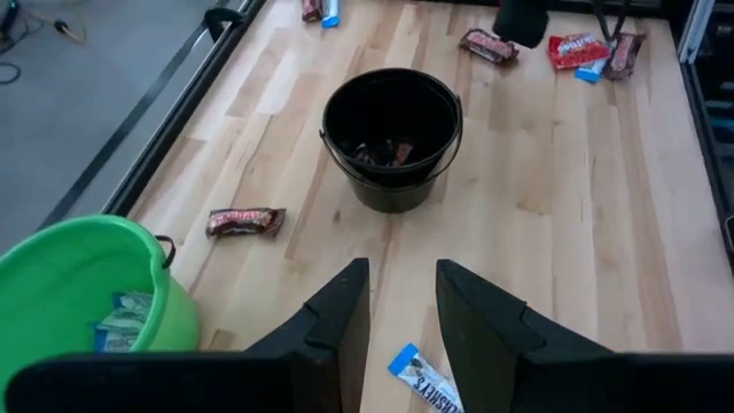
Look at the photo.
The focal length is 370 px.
[INFO] point [327, 39] depth estimate: 65.2 centimeters.
[INFO] depth reading for point [294, 196]: 49.0 centimeters.
[INFO] distance from point [564, 116] to point [549, 111]: 2.1 centimeters.
[INFO] sensor-to-point [549, 111] distance: 53.7 centimeters.
